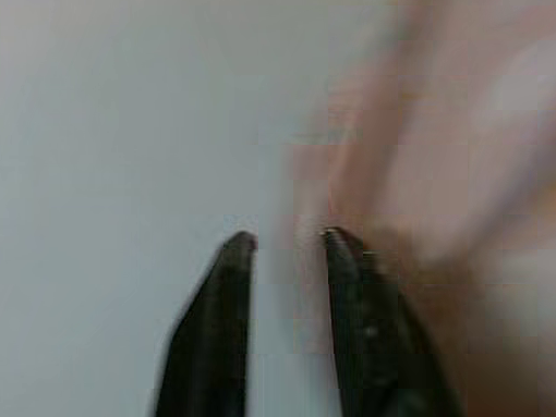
The point at (x=210, y=354) is at a depth of 0.076 m.
The picture puts the point at (x=394, y=391) at a depth of 0.071 m.
From the point at (x=426, y=354) to the point at (x=409, y=391) it is 0.010 m.
The distance from the camera to the point at (x=409, y=391) is 0.070 m.
